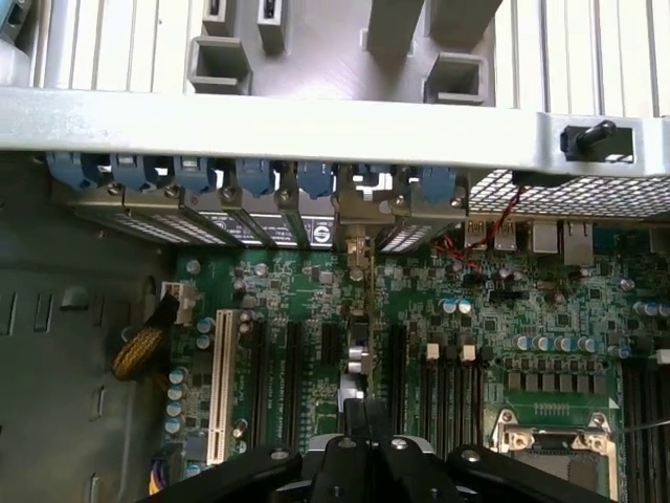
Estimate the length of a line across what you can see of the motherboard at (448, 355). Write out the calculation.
Actual span ~ 29.2 cm
Edge pixels: (171, 340), (656, 367)
Apparent span = sqrt((656 - 171)**2 + (367 - 340)**2) = 486 px
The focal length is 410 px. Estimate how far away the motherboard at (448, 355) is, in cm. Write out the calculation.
Depth = focal length * actual span / apparent span = 410 * 29.2 / 486 = 24.6 cm
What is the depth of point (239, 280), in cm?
24.7
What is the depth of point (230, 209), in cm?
15.0
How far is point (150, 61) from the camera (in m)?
0.289
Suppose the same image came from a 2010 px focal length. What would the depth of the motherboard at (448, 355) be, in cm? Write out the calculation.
Depth = focal length * actual span / apparent span = 2010 * 29.2 / 486 = 120.8 cm
